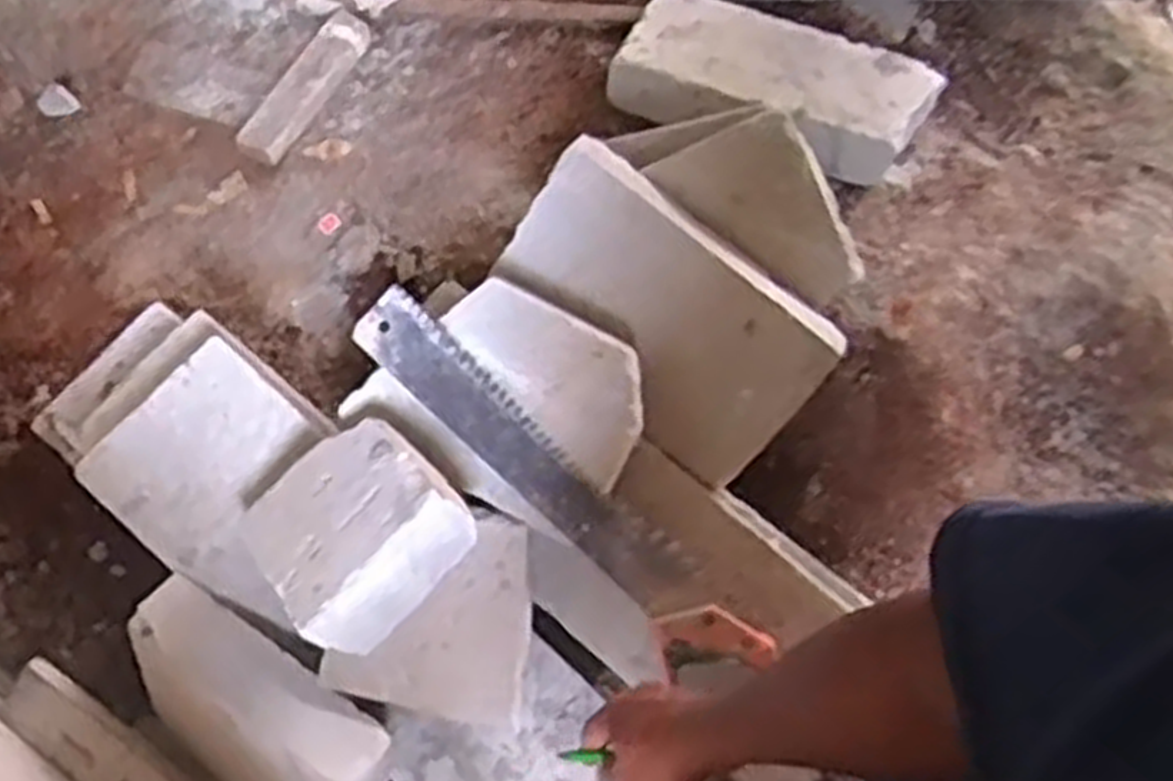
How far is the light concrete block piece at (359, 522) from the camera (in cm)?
104.4
